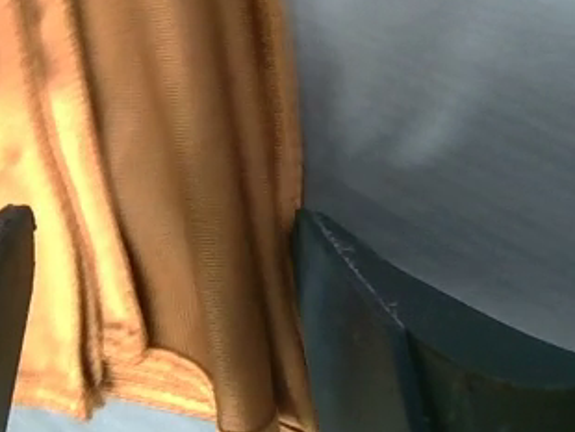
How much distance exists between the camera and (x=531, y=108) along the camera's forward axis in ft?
0.417

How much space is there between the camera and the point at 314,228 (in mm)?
135

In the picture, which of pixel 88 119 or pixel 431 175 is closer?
pixel 431 175

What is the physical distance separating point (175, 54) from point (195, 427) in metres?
0.099

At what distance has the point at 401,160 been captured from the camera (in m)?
0.141

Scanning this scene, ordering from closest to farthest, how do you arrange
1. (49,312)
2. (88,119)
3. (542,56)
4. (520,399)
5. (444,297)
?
(520,399), (444,297), (542,56), (88,119), (49,312)

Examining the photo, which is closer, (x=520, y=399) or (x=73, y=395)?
(x=520, y=399)

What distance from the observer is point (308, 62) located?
0.144m

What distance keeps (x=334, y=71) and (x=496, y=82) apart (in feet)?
0.098

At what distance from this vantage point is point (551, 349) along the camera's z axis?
86 millimetres

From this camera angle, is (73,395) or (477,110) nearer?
(477,110)

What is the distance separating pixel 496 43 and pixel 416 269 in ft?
0.149

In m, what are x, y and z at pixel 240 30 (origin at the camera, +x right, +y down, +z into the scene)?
(-0.009, -0.036, 0.140)

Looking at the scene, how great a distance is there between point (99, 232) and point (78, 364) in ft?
0.129

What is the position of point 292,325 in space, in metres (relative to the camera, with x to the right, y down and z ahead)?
(0.000, 0.022, 0.155)

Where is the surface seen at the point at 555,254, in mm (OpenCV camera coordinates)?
(45, 6, 133)

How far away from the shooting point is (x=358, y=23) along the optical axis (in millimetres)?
136

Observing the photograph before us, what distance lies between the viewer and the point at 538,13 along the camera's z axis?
122mm

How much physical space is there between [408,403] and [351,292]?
2.6 cm

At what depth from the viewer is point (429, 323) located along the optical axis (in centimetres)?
9.3

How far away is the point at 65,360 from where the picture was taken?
0.624 feet

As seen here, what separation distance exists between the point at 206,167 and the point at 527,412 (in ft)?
0.319

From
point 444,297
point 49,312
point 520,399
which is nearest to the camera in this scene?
point 520,399
